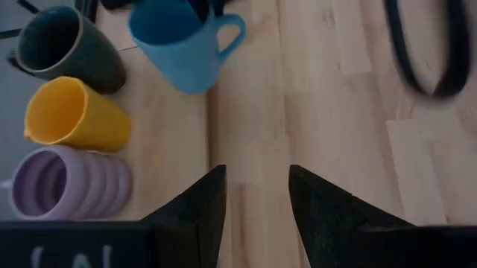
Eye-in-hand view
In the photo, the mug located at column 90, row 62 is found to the left of the gripper.
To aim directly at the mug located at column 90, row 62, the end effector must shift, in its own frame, up.
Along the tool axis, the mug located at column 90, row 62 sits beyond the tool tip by 23 cm.
